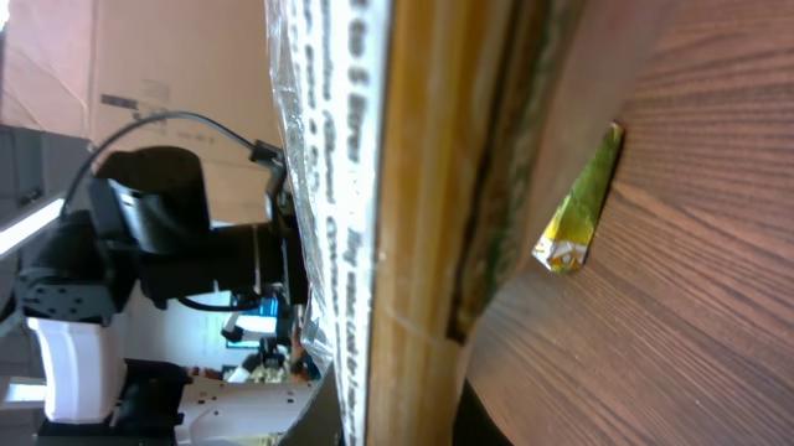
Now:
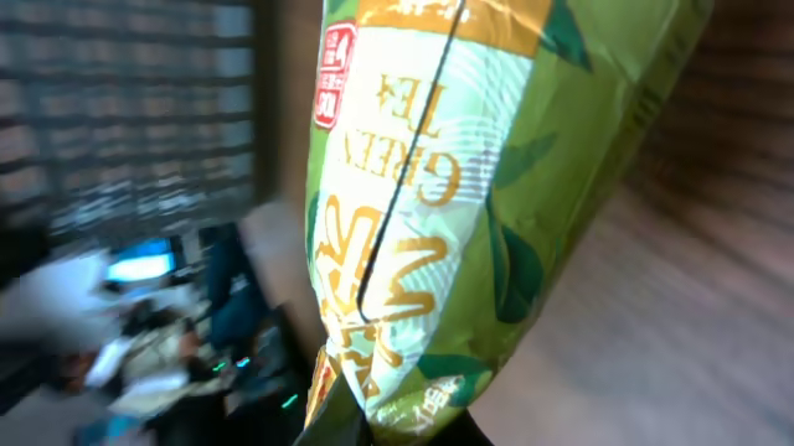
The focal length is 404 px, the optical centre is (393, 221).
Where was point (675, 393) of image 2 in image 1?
[703, 299]
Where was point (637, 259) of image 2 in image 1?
[687, 243]
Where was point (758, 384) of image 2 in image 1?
[734, 284]
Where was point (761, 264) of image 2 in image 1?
[733, 235]
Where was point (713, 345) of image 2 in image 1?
[718, 272]
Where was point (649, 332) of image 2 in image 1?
[692, 274]
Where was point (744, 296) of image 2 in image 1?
[728, 249]
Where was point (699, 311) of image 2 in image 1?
[712, 259]
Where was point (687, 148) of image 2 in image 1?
[707, 194]
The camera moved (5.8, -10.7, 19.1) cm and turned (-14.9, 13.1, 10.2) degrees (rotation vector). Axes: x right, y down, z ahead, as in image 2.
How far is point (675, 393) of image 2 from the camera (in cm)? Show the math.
Same point in image 1: (703, 299)
Lens distortion: small
With the camera's turn undone = (703, 299) rotated by (14.9, -13.1, -10.2) degrees = (575, 149)
Disparity in y = 149 - 393 = -244 px
Pixels from centre = 149 - 221 = -72 px
Depth = (focal length * move down - pixels from centre * move ahead) / disparity = (404 * (-10.7) - (-72) * 19.1) / (-244) = (-4322.8 - (-1375.2)) / (-244) = -2947.6 / (-244) = 12.1 cm
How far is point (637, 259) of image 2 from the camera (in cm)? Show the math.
Same point in image 1: (687, 243)
Lens distortion: small
With the camera's turn undone = (687, 243) rotated by (14.9, -13.1, -10.2) degrees = (562, 100)
Disparity in y = 100 - 259 = -159 px
Pixels from centre = 100 - 221 = -121 px
Depth = (focal length * move down - pixels from centre * move ahead) / disparity = (404 * (-10.7) - (-121) * 19.1) / (-159) = (-4322.8 - (-2311.1)) / (-159) = -2011.7 / (-159) = 12.7 cm
